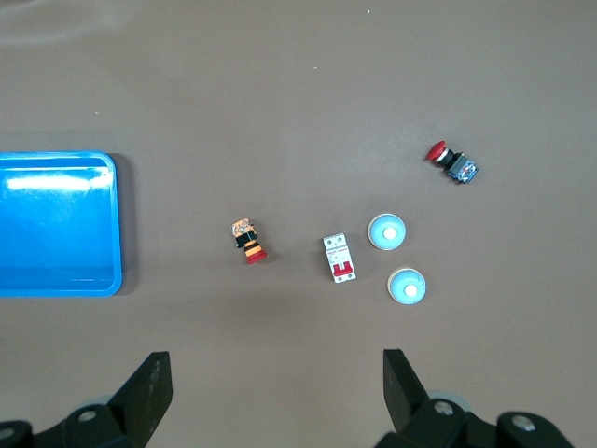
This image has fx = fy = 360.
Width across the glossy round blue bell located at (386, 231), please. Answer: 6.2 centimeters
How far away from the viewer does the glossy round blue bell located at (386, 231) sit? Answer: 59.8 centimeters
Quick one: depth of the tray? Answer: 66.9 centimeters
